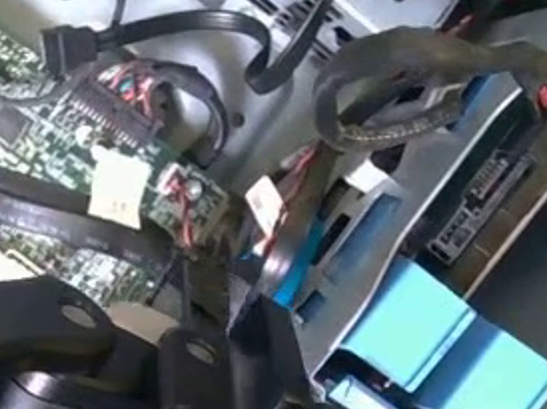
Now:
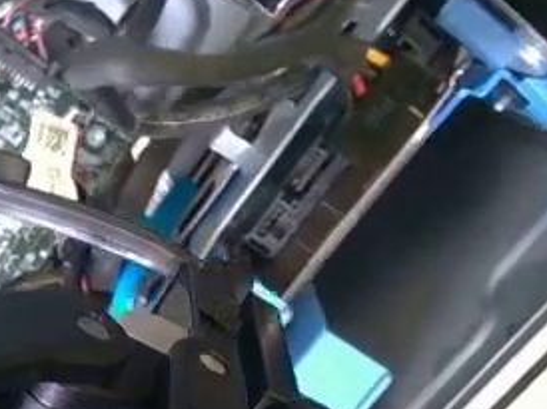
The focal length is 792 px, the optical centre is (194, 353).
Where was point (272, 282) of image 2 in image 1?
[454, 284]
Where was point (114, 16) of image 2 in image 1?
[214, 80]
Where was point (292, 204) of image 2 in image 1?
[474, 211]
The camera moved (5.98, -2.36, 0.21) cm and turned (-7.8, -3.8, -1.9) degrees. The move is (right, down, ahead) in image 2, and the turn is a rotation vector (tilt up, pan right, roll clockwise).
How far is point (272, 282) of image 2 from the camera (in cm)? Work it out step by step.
In image 1: (454, 284)
Lens distortion: small
Without the rotation = (454, 284) rotated by (7.8, 3.8, 1.9) degrees = (524, 180)
Disparity in x = 524 - 272 = 252 px
Pixels from centre = 524 - 194 = 330 px
Depth = (focal length * move right - pixels from centre * move ahead) / disparity = (792 * 5.98 - 330 * 0.21) / 252 = (4736.16 - 69.3) / 252 = 4666.86 / 252 = 18.5 cm
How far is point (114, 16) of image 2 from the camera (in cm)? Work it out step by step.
In image 1: (214, 80)
Lens distortion: small
Without the rotation = (214, 80) rotated by (7.8, 3.8, 1.9) degrees = (281, -47)
Disparity in x = 281 - 114 = 167 px
Pixels from centre = 281 - 194 = 87 px
Depth = (focal length * move right - pixels from centre * move ahead) / disparity = (792 * 5.98 - 87 * 0.21) / 167 = (4736.16 - 18.27) / 167 = 4717.89 / 167 = 28.3 cm
